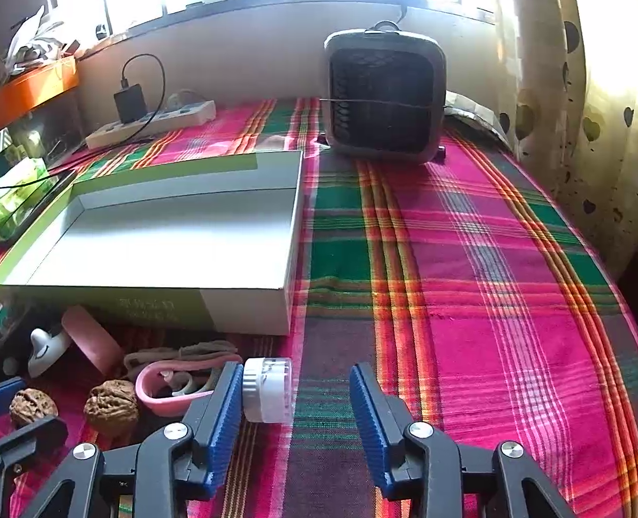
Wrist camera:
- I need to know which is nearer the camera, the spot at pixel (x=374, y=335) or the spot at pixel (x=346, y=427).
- the spot at pixel (x=346, y=427)
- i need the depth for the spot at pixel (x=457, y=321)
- 0.160 meters
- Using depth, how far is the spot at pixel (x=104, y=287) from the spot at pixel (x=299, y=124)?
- 0.356 meters
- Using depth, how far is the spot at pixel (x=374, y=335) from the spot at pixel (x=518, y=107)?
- 0.385 meters
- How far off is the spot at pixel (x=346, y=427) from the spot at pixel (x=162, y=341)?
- 0.107 meters
